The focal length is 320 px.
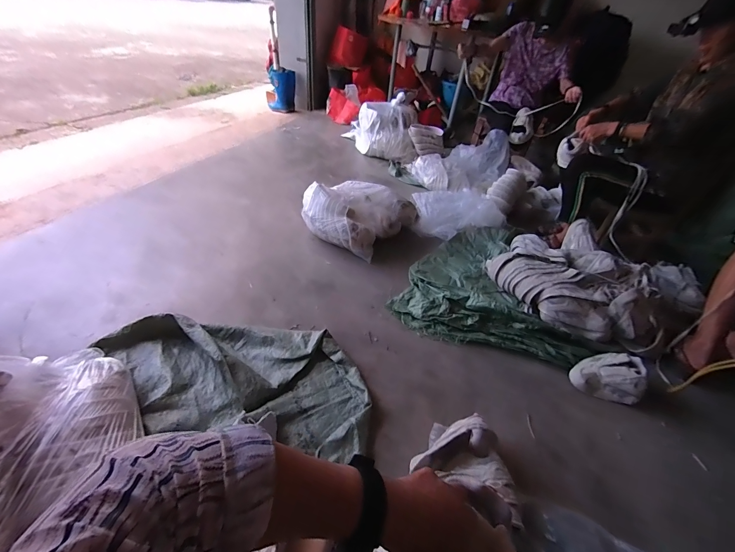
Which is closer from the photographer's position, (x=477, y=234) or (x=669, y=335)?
(x=669, y=335)

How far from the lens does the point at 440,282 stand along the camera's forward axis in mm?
1323

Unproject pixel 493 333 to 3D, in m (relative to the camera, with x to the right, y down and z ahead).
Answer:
(0.463, 0.212, 1.173)

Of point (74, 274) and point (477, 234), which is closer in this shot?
point (74, 274)

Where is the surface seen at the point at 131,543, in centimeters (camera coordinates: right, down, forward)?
(-12.7, 14.4, 17.2)

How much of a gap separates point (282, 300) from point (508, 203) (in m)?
1.350

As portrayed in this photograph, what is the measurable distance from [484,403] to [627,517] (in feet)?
1.414

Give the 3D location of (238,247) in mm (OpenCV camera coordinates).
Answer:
(-579, -129, 1436)

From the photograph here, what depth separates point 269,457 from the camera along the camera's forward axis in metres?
0.239

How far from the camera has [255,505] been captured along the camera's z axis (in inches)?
8.57

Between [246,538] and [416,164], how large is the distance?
219.5cm

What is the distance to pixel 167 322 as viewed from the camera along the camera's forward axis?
3.253 ft

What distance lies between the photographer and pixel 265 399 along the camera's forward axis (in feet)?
2.928

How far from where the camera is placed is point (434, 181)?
2.048m

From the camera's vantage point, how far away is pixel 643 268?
136.2cm

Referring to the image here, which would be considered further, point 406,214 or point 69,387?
point 406,214

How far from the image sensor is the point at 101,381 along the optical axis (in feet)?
2.576

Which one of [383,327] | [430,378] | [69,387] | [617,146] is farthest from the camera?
[617,146]

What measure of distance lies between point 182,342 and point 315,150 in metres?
2.026

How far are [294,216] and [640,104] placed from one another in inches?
68.45

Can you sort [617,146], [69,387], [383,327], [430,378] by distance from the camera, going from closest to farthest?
[69,387] → [430,378] → [383,327] → [617,146]

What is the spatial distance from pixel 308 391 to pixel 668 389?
1.187m

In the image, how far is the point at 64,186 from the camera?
1714mm
